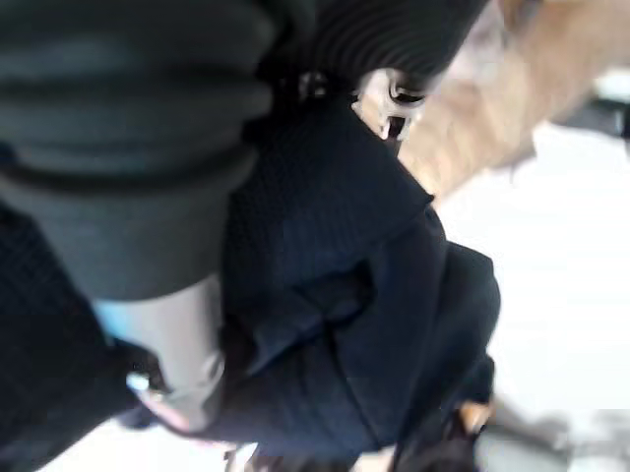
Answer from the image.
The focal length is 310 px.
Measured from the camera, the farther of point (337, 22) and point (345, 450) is point (345, 450).
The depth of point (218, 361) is 0.089m.
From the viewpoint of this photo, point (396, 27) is 0.074m away.
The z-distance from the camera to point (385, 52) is 0.080m.
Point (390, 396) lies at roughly 0.098m from the camera.
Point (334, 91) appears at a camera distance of 0.092m.
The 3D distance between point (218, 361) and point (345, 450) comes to 0.051m.
